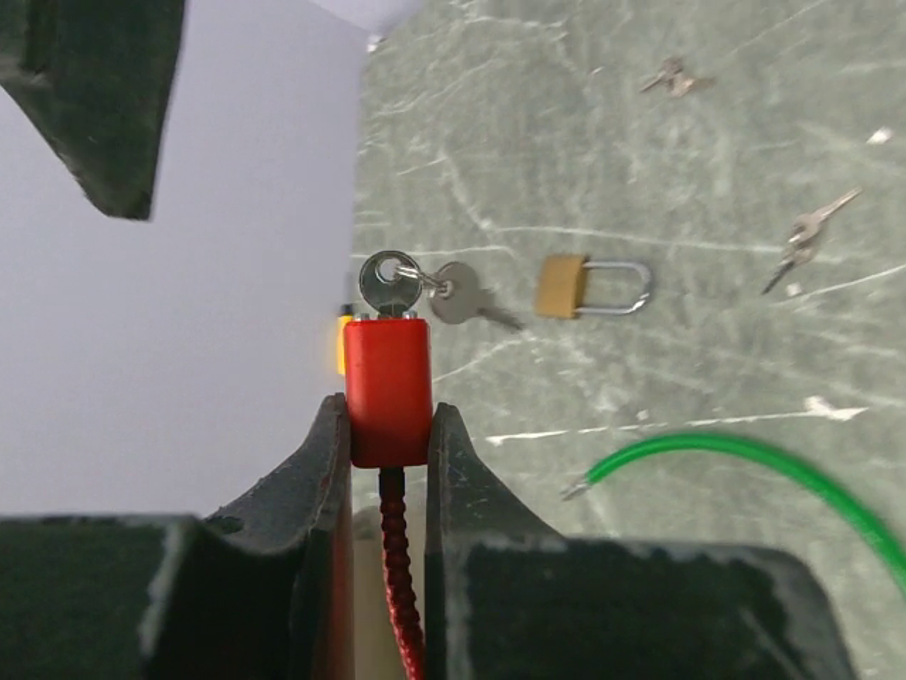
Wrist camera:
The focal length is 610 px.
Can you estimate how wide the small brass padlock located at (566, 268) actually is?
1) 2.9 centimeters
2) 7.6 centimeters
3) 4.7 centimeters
3)
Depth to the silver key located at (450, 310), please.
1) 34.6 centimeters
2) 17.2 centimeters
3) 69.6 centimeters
3)
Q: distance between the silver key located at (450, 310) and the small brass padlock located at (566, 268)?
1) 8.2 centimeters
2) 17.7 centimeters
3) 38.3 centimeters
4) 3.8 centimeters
2)
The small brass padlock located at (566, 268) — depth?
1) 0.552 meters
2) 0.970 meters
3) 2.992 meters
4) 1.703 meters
1)
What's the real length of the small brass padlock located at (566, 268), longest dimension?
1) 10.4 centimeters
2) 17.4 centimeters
1)
